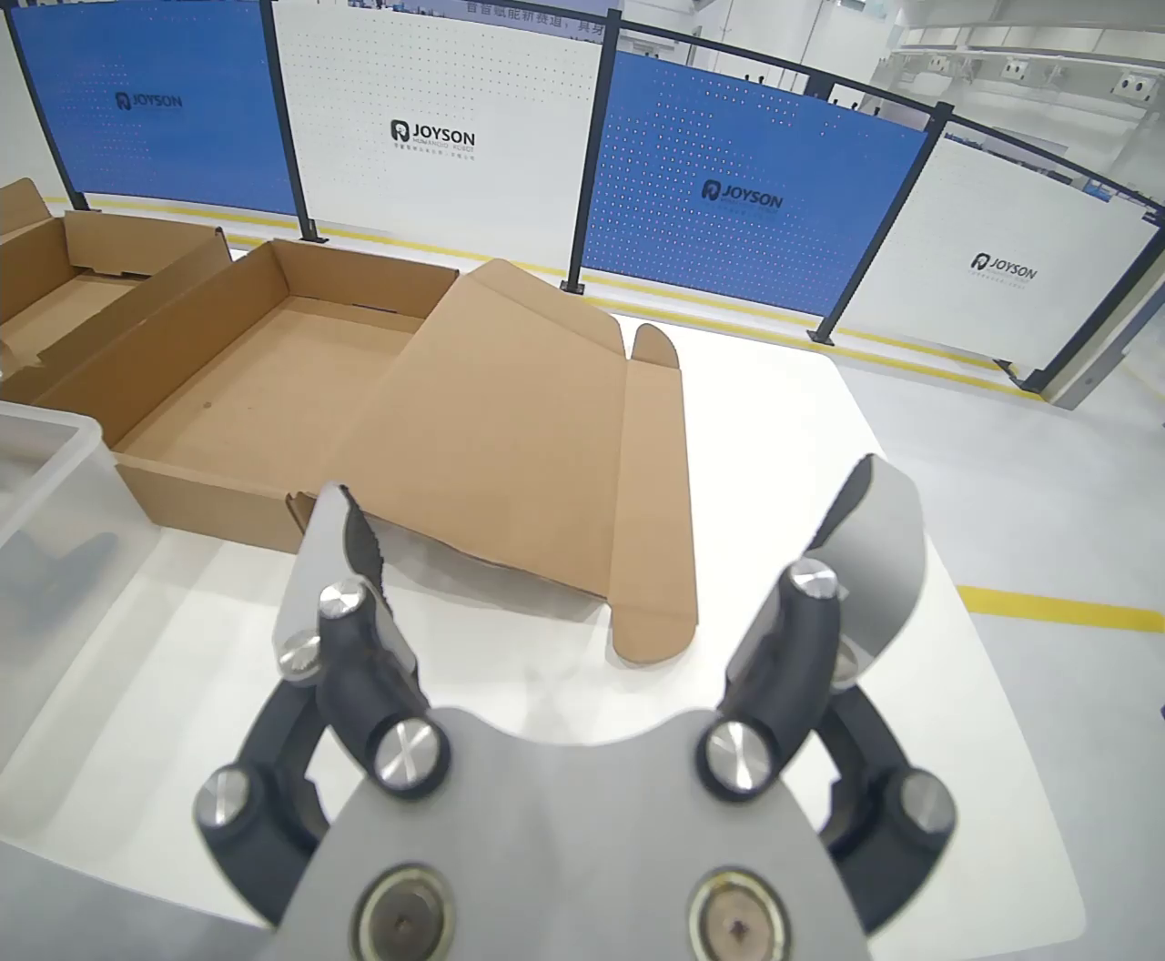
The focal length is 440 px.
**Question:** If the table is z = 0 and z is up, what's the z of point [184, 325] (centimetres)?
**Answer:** 4.1cm

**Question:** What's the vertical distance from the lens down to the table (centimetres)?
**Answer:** 28.4cm

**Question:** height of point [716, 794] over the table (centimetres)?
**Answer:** 22.0cm

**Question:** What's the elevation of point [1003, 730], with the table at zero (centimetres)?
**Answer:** 0.0cm

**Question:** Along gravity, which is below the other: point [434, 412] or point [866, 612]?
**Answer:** Point [434, 412]

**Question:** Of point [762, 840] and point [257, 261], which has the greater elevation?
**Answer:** Point [762, 840]

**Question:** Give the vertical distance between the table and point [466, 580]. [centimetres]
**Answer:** 0.0cm

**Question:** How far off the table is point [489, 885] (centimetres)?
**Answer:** 21.6cm

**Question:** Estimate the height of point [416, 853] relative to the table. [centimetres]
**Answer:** 21.4cm

